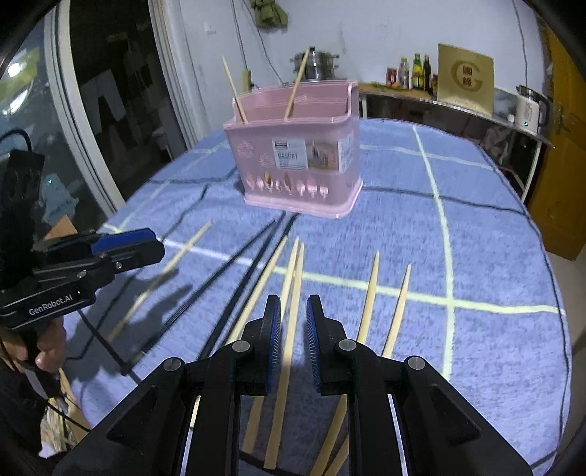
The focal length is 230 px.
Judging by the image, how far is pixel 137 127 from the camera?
92.88 inches

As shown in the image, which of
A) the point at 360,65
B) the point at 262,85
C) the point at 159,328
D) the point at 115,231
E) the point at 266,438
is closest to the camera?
the point at 266,438

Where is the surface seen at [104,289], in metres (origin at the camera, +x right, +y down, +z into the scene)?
(-0.255, 0.059, 0.223)

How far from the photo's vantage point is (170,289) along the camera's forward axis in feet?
0.687

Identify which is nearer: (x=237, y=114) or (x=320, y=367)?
(x=320, y=367)

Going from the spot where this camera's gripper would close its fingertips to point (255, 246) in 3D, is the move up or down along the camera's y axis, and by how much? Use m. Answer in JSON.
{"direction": "up", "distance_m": 0.036}

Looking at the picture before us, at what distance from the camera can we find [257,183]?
27.2cm

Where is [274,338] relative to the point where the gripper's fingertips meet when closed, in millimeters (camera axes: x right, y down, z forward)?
(-8, 1, -44)

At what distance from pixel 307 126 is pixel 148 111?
11.018 feet

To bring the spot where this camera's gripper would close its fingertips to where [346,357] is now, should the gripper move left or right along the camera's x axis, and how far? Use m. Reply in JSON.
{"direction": "right", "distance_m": 0.018}

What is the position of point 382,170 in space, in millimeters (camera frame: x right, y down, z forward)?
(136, -113, 306)

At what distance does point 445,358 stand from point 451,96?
114.9 centimetres

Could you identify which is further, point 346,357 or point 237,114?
point 237,114

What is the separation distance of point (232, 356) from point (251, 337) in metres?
0.014

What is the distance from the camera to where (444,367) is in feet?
0.378

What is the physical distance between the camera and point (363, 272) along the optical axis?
187 millimetres

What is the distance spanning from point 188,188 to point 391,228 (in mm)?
335

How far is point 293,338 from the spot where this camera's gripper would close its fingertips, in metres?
0.042

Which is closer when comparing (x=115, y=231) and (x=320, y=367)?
(x=320, y=367)

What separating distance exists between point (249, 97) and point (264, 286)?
24.6 cm

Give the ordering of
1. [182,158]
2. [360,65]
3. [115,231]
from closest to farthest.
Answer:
[115,231] < [182,158] < [360,65]

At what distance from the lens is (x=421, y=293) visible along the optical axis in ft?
0.529

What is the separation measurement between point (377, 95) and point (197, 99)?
3.058ft

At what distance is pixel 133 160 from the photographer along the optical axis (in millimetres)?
2521

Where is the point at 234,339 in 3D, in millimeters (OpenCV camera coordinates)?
(-45, 73, 163)

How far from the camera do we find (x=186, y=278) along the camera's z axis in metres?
0.218

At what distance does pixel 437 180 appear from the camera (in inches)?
10.70
